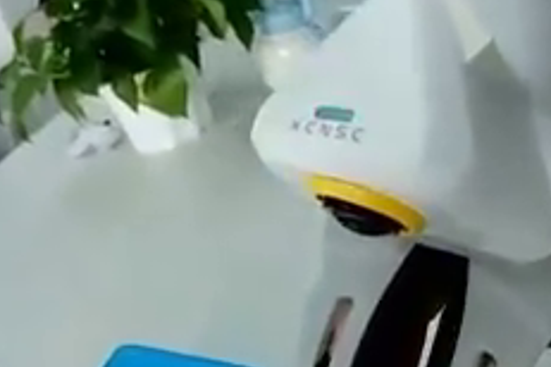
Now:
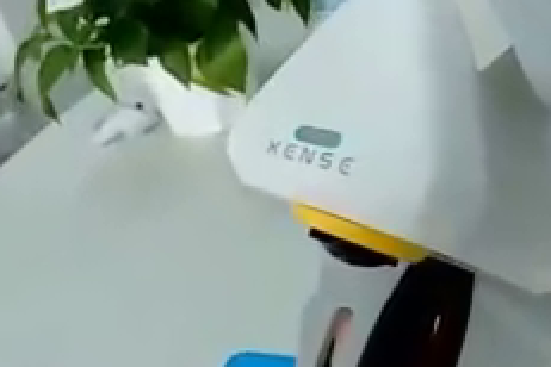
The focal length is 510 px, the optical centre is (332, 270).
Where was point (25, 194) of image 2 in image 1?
[7, 198]
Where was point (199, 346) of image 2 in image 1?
[122, 340]
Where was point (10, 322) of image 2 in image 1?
out of view
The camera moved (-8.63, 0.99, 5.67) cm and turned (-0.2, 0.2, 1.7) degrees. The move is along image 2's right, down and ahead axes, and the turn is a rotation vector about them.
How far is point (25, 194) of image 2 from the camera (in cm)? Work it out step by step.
Same point in image 1: (7, 198)
Lens distortion: too large to triangulate
Estimated depth: about 68.5 cm
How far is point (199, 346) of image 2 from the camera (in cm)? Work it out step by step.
Same point in image 1: (122, 340)
Lens distortion: too large to triangulate
Estimated depth: about 36.1 cm
